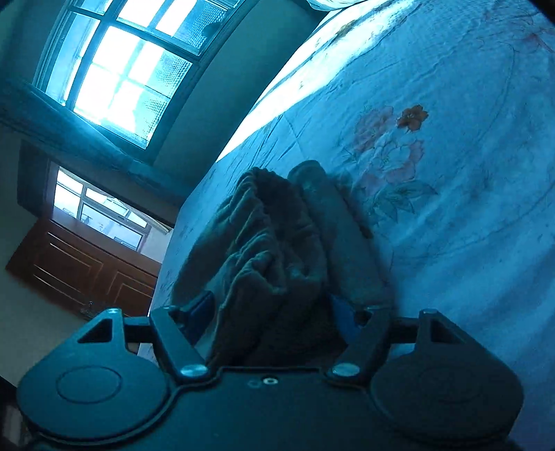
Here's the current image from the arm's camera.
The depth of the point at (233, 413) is 4.4 cm.
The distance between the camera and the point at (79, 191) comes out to 336.8 cm.
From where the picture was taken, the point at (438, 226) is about 12.5 cm away.
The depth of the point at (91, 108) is 156.2 cm.
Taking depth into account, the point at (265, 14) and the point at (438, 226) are 176.8 cm apart.
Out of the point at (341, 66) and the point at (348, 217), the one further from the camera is the point at (341, 66).
